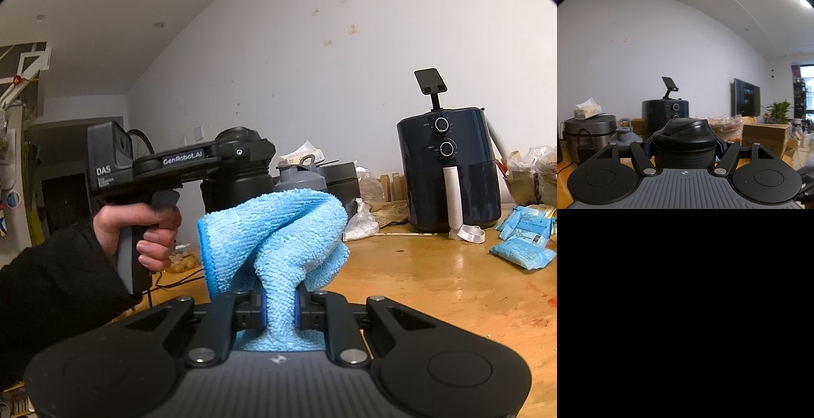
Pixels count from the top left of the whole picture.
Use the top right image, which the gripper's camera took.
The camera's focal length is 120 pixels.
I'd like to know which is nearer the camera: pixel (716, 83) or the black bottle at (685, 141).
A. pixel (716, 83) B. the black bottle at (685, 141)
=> B.
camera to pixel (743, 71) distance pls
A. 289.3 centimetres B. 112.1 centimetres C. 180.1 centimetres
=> C.
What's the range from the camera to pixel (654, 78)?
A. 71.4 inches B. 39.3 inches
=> B.
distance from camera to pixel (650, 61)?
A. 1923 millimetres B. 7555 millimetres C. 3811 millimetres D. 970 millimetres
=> D.
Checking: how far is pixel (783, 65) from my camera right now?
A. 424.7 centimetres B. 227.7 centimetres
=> B.
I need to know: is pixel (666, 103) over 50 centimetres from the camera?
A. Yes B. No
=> A.
